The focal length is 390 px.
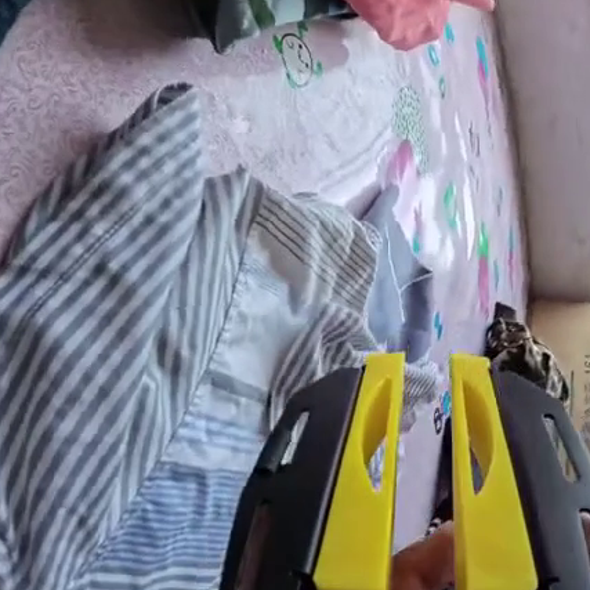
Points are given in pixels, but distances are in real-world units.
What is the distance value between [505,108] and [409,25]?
54.41 inches

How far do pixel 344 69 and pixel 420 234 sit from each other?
0.284 metres

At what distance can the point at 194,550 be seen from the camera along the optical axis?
233 millimetres

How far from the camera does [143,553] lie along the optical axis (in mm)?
204

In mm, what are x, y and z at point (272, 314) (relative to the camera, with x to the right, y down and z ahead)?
(-18, 15, 322)

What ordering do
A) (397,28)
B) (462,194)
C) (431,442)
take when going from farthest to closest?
1. (462,194)
2. (431,442)
3. (397,28)

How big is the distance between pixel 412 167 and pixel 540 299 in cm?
188.1

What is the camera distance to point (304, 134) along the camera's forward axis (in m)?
0.370

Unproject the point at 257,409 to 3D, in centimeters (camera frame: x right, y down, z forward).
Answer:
(-3.2, 8.8, 30.3)

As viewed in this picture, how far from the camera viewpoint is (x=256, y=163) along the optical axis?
320 mm

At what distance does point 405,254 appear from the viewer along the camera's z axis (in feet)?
1.774

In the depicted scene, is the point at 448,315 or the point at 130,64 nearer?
the point at 130,64

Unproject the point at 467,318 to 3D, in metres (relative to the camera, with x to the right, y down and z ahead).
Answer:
(0.387, 0.046, 0.824)

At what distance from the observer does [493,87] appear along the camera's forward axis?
118.4 centimetres

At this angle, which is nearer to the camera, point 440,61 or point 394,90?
point 394,90

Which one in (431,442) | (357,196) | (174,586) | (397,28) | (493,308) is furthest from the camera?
(493,308)

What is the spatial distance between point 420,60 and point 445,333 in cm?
50.8

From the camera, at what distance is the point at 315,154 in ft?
1.259

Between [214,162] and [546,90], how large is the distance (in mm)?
1761

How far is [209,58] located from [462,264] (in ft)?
2.238

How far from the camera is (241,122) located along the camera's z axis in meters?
0.306

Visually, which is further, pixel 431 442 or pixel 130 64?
pixel 431 442

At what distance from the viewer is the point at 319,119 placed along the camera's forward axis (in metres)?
0.390
